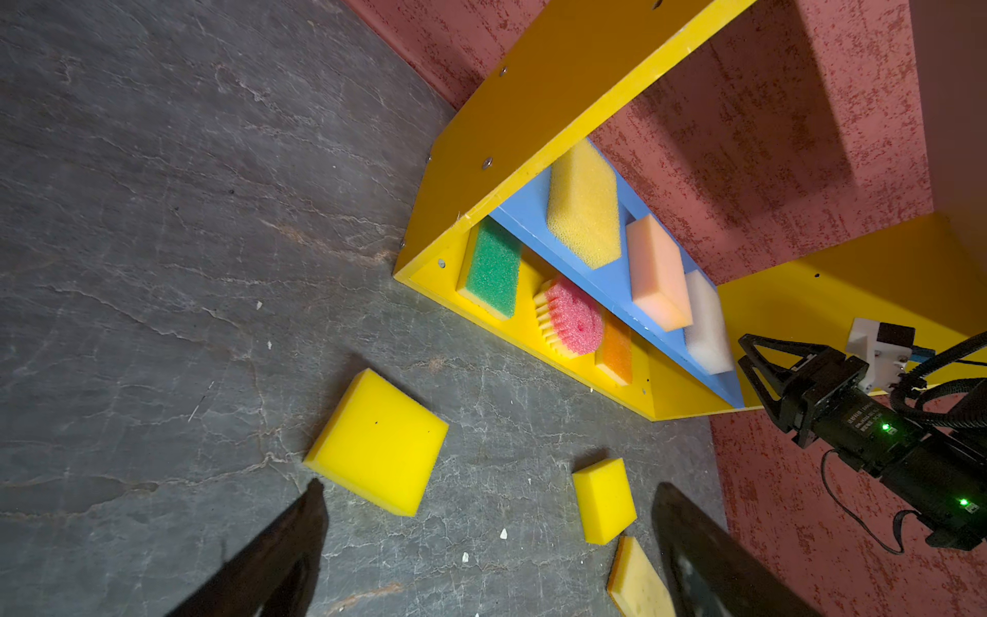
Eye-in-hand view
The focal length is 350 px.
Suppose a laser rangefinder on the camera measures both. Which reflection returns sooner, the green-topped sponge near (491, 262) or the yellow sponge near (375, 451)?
the yellow sponge

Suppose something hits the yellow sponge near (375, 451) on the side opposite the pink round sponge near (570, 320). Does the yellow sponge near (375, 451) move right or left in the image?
right

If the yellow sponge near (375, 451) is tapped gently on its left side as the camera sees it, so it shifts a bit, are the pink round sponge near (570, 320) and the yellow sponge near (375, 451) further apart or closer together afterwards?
closer together

